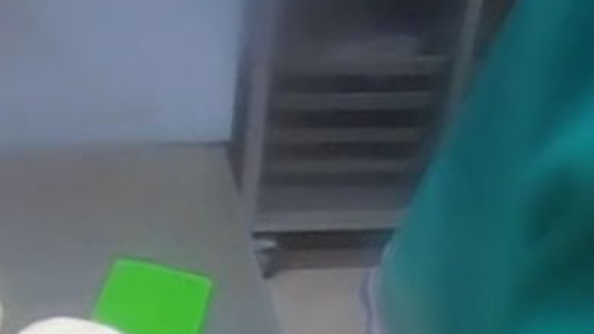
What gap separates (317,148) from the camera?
2.183 m

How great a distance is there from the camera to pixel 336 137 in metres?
2.171

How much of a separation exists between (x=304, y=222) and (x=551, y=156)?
1963mm

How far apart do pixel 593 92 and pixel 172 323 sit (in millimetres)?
580

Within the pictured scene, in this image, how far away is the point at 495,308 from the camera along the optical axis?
34.1 cm

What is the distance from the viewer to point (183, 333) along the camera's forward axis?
781 mm

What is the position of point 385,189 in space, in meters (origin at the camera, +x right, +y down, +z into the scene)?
(0.190, 0.051, 2.222)

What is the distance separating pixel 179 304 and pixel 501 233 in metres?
0.507

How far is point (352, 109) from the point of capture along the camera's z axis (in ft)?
7.047

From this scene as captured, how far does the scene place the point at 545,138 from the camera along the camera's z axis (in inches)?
10.18

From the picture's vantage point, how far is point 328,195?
2207mm

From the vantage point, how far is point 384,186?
2220 millimetres

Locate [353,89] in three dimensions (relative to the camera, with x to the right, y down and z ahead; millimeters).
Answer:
(114, -161, 2116)

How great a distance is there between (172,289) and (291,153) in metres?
1.357

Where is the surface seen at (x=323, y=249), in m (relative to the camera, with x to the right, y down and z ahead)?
(0.056, 0.183, 2.216)

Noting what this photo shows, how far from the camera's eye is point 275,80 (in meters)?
2.054
